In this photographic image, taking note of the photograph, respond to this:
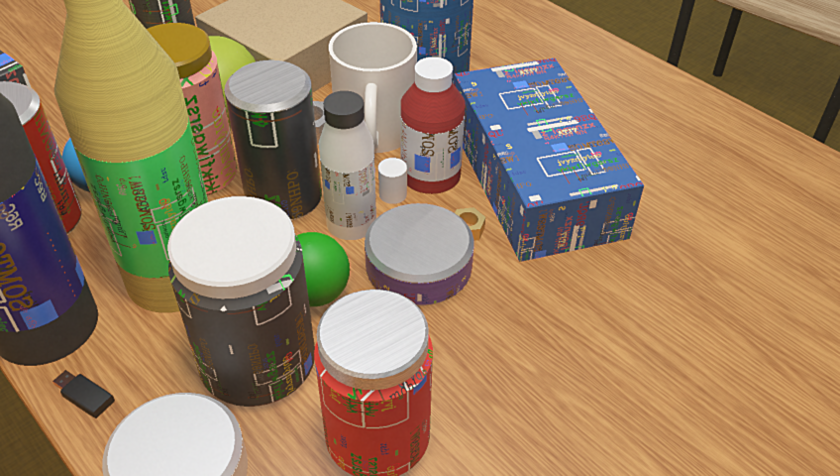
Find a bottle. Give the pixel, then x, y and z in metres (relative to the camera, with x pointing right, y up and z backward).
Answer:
(347, 167), at (-0.055, 0.054, -0.638)

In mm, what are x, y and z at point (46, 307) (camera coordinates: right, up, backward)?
(-255, -48, -572)

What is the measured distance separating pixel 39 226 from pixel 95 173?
0.049 metres

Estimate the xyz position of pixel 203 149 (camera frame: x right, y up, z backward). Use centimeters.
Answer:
(-17.8, 7.3, -69.0)

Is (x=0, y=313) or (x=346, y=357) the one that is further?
(x=0, y=313)

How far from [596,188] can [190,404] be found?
0.338 meters

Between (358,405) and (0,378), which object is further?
(0,378)

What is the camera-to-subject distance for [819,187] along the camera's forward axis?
0.746 m

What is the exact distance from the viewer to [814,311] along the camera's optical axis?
646mm

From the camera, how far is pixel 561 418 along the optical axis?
578 millimetres

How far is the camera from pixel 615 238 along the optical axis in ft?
2.271

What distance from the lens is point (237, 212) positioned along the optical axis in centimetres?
53.1

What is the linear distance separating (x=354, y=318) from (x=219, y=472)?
12.8cm

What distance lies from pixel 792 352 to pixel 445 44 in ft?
1.284

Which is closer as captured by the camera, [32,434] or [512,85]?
[512,85]

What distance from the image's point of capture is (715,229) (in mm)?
708

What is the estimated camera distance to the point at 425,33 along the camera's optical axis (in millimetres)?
754

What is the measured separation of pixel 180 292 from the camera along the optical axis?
1.672 feet
